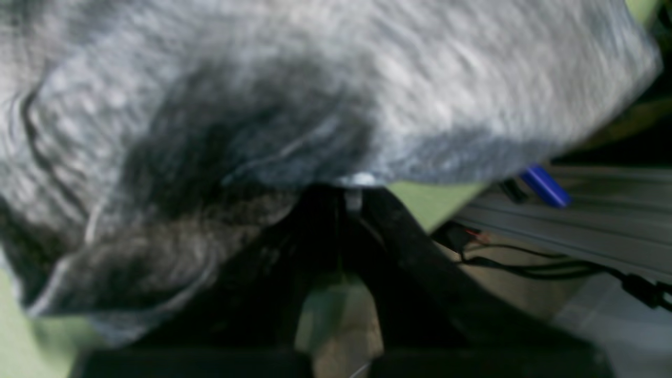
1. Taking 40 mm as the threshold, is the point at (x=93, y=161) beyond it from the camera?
yes
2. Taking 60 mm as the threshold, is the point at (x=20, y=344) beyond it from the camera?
yes
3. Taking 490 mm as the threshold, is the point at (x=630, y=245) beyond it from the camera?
no
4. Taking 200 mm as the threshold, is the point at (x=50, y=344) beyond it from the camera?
no
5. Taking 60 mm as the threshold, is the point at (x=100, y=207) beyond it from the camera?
yes
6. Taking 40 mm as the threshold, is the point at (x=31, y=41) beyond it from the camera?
yes
